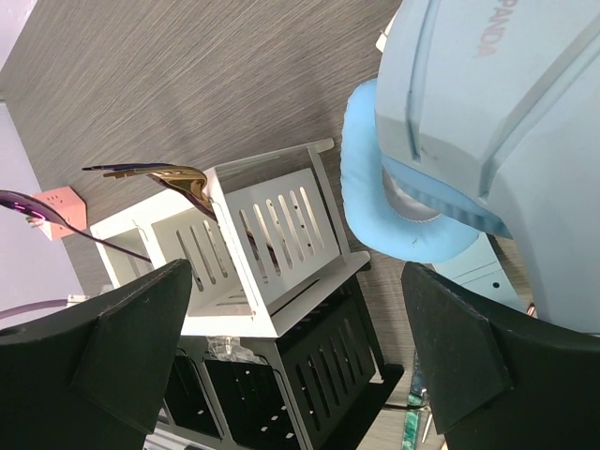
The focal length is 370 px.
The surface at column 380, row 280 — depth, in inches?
12.5 inches
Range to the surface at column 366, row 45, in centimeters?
26.4 centimeters
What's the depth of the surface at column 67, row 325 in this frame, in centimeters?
7.8 centimeters
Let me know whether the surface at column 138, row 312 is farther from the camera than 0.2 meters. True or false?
false
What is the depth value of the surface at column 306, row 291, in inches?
10.6 inches
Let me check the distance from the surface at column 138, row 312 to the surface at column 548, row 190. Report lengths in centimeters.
11.0 centimeters
